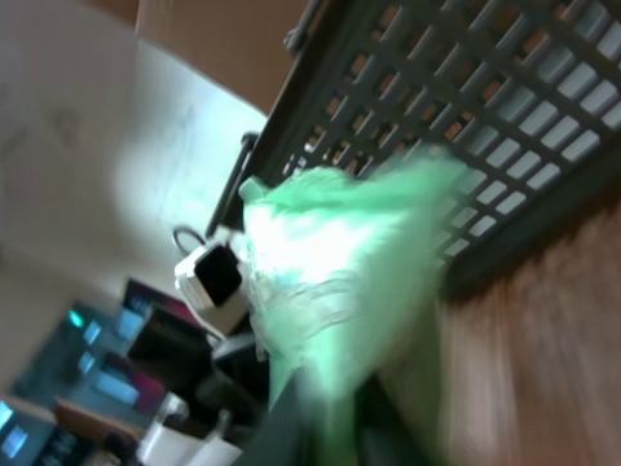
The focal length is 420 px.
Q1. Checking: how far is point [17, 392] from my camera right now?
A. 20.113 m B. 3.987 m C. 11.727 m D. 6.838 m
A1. B

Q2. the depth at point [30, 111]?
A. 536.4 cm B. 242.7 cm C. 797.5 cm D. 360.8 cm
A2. D

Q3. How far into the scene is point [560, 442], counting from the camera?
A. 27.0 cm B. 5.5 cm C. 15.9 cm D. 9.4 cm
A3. A

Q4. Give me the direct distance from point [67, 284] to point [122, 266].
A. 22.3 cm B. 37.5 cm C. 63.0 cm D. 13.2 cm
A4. C

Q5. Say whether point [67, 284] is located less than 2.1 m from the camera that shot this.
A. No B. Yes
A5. A

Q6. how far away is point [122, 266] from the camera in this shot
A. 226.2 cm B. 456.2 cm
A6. B

